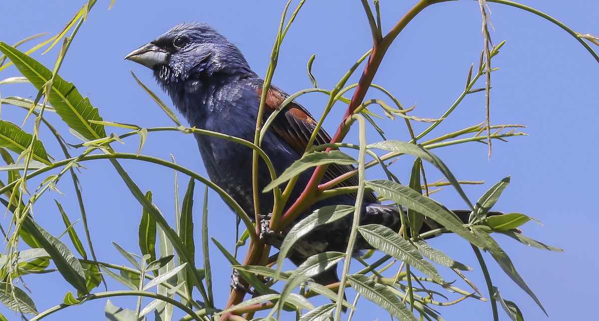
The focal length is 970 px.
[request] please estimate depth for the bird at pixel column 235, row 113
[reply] 370 millimetres.
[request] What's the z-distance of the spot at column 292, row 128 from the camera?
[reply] 375 millimetres.
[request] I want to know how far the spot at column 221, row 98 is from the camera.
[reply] 378 millimetres.
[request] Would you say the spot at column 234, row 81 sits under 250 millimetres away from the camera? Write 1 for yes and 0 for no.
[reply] 0
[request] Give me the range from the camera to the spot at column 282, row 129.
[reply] 374 millimetres.
